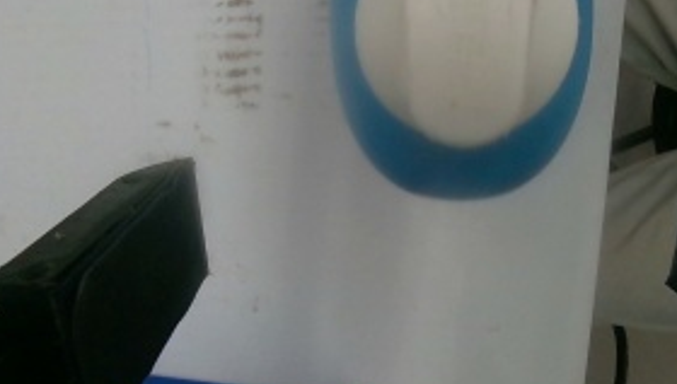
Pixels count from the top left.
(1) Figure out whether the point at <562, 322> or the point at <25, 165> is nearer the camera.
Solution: point at <562, 322>
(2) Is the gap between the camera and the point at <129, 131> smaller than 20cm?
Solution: No.
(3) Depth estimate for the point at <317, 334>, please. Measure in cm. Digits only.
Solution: 36.1
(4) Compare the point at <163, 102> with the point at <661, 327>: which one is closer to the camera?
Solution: point at <163, 102>
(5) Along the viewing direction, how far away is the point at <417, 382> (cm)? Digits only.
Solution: 35.3
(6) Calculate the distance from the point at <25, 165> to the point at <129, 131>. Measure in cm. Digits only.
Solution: 8.2
